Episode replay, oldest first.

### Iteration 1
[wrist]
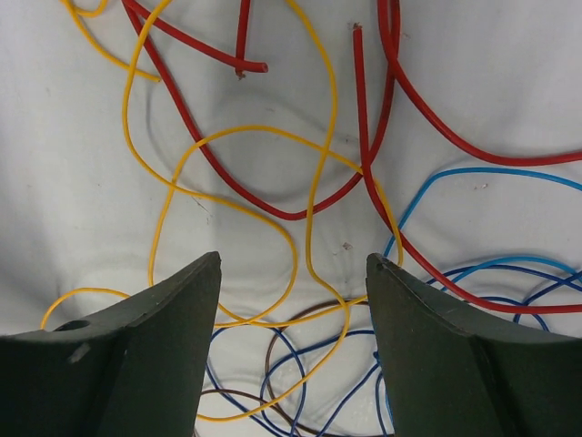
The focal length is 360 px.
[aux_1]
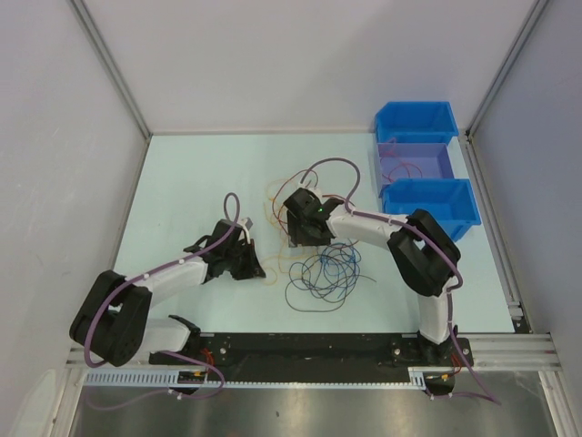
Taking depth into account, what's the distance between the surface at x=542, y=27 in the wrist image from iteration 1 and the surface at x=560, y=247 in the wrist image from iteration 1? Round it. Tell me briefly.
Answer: Roughly 9 centimetres.

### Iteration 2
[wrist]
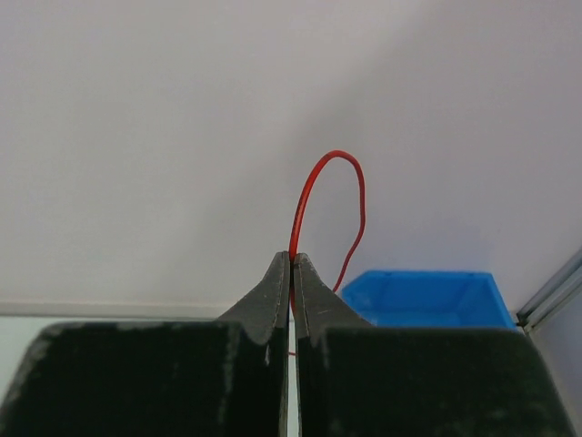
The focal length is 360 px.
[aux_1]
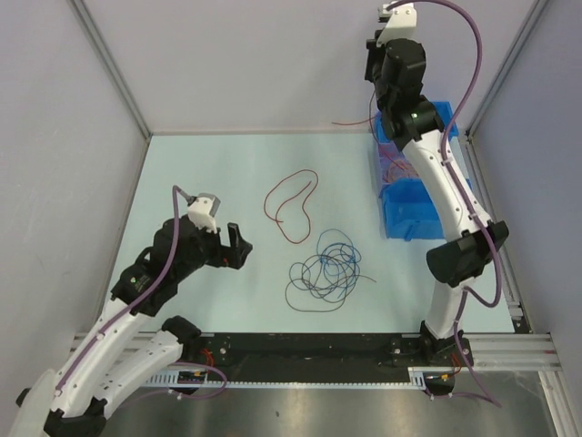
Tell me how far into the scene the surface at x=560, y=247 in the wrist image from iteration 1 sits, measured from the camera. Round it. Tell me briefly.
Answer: Maybe 15 centimetres.
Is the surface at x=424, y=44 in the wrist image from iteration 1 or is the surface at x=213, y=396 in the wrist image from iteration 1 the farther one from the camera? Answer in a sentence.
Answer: The surface at x=213, y=396 in the wrist image from iteration 1, it's more distant.
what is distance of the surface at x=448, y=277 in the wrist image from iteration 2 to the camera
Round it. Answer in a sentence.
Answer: The camera is 57 centimetres from the surface at x=448, y=277 in the wrist image from iteration 2.
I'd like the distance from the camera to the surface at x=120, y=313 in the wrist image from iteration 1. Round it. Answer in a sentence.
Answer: The camera is 8 centimetres from the surface at x=120, y=313 in the wrist image from iteration 1.
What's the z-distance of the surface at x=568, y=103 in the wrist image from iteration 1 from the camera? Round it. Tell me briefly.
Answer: About 13 centimetres from the camera.
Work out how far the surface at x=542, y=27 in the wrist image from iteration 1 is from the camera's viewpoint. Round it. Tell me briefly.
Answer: About 12 centimetres from the camera.
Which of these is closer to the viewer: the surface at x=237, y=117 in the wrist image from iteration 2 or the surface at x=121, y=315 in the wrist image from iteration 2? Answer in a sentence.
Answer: The surface at x=237, y=117 in the wrist image from iteration 2 is the nearer one.
